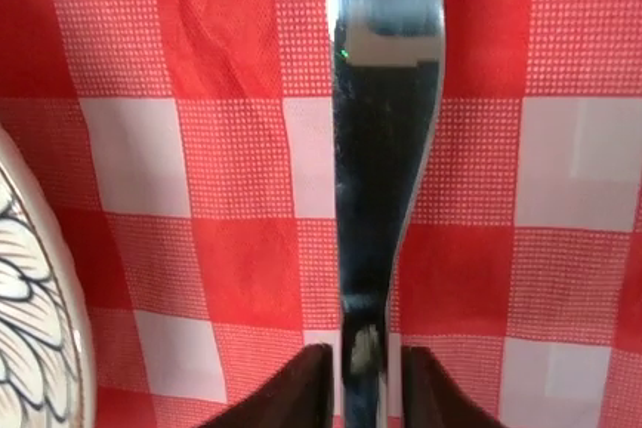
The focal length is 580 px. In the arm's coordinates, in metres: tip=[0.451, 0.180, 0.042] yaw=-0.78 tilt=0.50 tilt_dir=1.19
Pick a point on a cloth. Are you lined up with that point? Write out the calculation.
Cloth: pixel (150, 65)
Where the gripper would land: (366, 359)
Gap right in the picture ≈ -0.058 m
Gap up in the picture ≈ 0.070 m
Picture right, in the arm's axes = (cos(yaw), sin(yaw)) = (cos(-0.78), sin(-0.78)) = (0.711, -0.703)
Picture up, in the arm's axes = (-sin(yaw), cos(yaw)) = (0.703, 0.711)
Move = gap right × picture right + gap up × picture up = -0.058 × (0.711, -0.703) + 0.070 × (0.703, 0.711) = (0.008, 0.091) m
Target = tip + move = (0.451, 0.180) + (0.008, 0.091) = (0.459, 0.271) m
Length of the move = √(0.008² + 0.091²) = 0.091 m
Lined up (within 0.02 m)? 0.091 ≥ 0.02, so no
